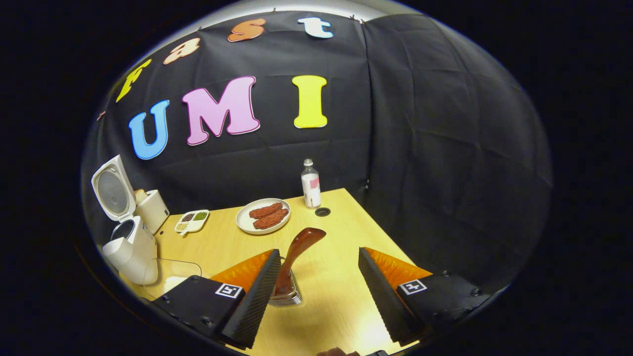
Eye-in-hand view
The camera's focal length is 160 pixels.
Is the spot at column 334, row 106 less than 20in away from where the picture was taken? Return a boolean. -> false
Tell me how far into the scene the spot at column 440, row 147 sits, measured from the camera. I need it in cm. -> Estimated at 51.2cm.
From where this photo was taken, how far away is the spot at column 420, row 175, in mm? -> Approximately 646mm.
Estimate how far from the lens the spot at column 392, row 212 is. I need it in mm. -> Roughly 856mm from the viewpoint.
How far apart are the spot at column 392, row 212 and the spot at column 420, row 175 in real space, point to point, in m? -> Around 0.321m, point to point.
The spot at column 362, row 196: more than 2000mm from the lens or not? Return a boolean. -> false
